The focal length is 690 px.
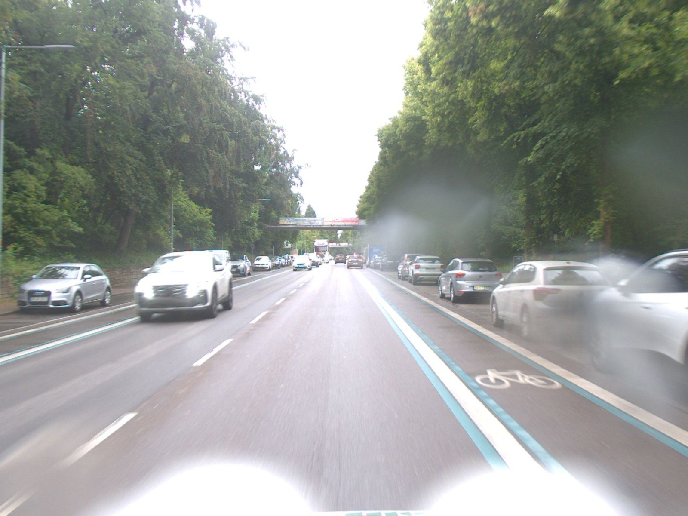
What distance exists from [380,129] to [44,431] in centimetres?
3993

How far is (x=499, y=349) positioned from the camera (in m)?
11.3

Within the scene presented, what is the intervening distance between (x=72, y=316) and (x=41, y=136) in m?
14.5

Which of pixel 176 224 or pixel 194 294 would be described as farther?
pixel 176 224

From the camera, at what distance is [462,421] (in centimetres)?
642

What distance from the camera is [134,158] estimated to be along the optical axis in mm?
33328

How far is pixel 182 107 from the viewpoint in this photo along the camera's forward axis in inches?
1365

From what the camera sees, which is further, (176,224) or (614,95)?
(176,224)

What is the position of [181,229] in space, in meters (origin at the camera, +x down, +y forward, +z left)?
(-2.00, 52.17, 12.12)

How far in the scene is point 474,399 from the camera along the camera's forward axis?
24.2 feet

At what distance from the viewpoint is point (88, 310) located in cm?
2151

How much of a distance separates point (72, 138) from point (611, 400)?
3110 centimetres

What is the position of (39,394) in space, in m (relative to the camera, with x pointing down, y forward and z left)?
(1.46, 7.91, 3.42)

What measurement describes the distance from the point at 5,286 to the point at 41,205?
9713 mm

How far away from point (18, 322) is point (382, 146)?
97.4ft

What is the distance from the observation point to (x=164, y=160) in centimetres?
3753

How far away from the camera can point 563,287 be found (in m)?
12.4

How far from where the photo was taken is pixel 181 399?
7.38 m

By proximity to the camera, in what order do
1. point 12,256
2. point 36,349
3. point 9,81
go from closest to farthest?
1. point 36,349
2. point 9,81
3. point 12,256

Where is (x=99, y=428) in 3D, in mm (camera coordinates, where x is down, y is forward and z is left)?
(1442, 6256, 2176)

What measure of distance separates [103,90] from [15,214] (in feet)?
19.2

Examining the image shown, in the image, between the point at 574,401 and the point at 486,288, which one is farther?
the point at 486,288

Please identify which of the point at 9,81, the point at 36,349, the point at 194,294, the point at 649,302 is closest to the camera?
the point at 649,302
